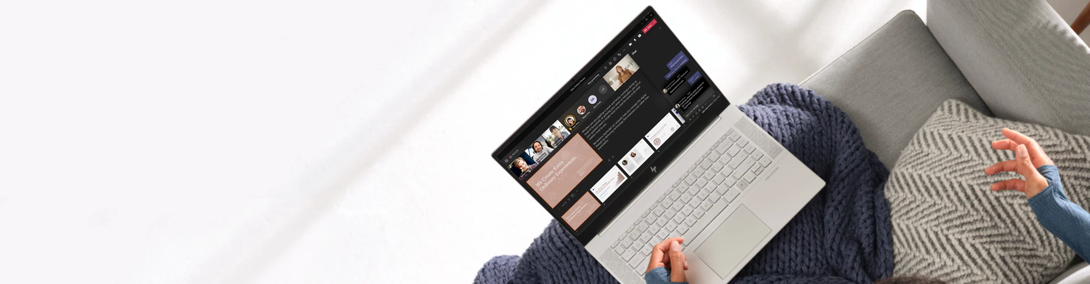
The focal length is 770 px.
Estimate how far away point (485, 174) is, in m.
1.497
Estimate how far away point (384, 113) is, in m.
1.541
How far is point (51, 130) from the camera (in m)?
1.600
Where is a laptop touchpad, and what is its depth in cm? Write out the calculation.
Location: (733, 241)
Opposite edges: (708, 264), (757, 217)
Apparent size = √((757 - 708)² + (264 - 217)²) = 68 px
Physical size ≈ 9.6 cm
Depth = focal length · physical size / apparent size = 770 · 9.6 / 68 = 108.7 cm
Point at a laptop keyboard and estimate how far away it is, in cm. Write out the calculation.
Location: (696, 196)
Opposite edges: (623, 259), (766, 139)
Apparent size = √((766 - 623)² + (259 - 139)²) = 187 px
Physical size ≈ 26.7 cm
Depth = focal length · physical size / apparent size = 770 · 26.7 / 187 = 109.9 cm
